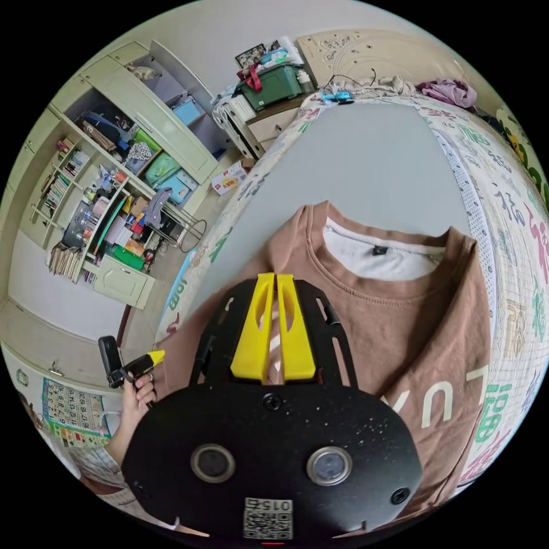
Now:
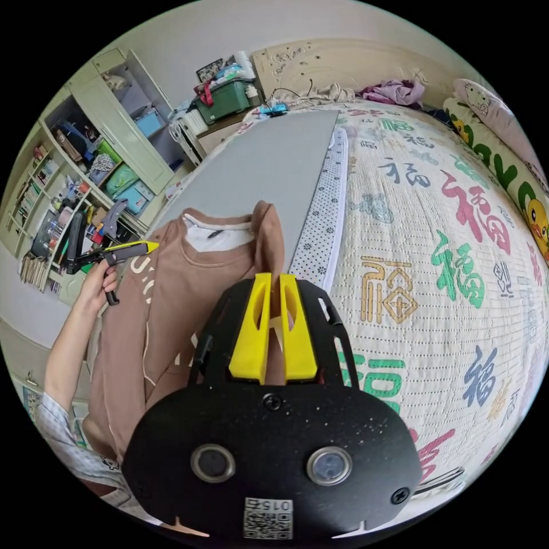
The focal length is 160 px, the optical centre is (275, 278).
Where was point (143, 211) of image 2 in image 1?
[186, 200]
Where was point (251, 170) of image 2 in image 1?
[366, 166]
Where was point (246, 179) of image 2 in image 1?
[367, 179]
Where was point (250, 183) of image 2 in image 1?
[377, 187]
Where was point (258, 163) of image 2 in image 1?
[371, 158]
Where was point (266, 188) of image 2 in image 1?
[407, 201]
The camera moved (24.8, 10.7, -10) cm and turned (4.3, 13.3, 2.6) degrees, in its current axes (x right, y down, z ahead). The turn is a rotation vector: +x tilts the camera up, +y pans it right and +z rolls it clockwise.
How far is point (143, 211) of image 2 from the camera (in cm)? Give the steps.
Match in image 1: (186, 200)
Lens distortion: too large to triangulate
Depth by eye: about 212.0 cm
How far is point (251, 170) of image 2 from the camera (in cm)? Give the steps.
Match in image 1: (366, 166)
Lens distortion: too large to triangulate
Depth by eye: about 52.7 cm
